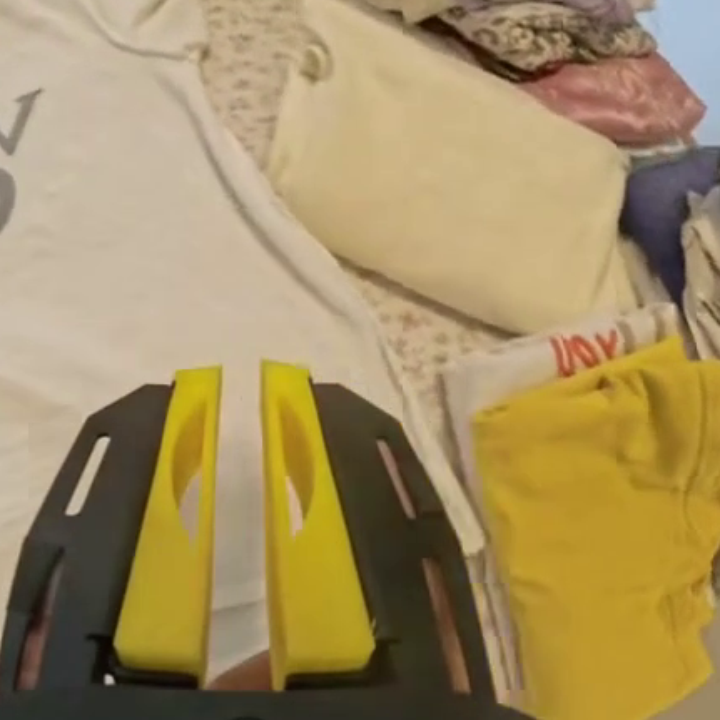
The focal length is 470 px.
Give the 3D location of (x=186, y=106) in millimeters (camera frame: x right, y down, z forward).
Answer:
(-140, -222, 350)

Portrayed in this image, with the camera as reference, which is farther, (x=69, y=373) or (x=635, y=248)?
(x=635, y=248)

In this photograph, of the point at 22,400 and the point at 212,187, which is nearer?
the point at 22,400

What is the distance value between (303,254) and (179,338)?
0.108 m

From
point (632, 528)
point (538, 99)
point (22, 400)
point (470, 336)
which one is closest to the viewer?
point (22, 400)

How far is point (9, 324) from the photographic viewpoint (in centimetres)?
26.2

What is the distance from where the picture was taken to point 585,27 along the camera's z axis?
454mm

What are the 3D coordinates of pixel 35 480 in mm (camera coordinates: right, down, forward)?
(-210, 80, 249)

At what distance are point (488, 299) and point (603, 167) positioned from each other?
0.168 metres

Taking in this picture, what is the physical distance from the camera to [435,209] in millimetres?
321

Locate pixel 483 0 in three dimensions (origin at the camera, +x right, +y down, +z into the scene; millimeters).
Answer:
(147, -362, 400)

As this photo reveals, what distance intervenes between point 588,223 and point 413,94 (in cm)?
16.8

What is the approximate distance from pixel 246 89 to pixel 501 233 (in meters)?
0.252

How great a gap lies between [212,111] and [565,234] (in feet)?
0.995

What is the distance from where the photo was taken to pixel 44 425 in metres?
0.258

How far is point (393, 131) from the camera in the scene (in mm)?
311

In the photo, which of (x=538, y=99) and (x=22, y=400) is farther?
(x=538, y=99)

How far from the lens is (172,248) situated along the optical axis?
0.313 metres

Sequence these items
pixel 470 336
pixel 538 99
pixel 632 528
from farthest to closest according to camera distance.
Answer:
1. pixel 538 99
2. pixel 470 336
3. pixel 632 528

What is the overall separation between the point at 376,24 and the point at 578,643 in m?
0.464

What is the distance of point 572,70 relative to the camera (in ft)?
1.577

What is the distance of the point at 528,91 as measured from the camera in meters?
0.456

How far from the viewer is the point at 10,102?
0.297 metres
